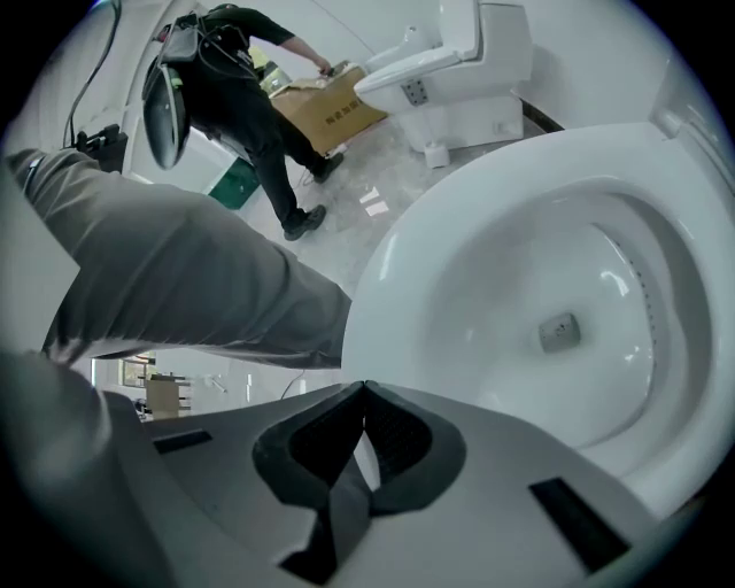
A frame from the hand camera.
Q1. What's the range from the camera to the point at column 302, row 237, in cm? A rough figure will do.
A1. approximately 99 centimeters

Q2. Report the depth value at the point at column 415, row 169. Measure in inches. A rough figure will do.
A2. approximately 28 inches

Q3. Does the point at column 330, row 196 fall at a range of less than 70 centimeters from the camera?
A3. nope

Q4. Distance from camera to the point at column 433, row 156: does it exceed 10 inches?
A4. yep

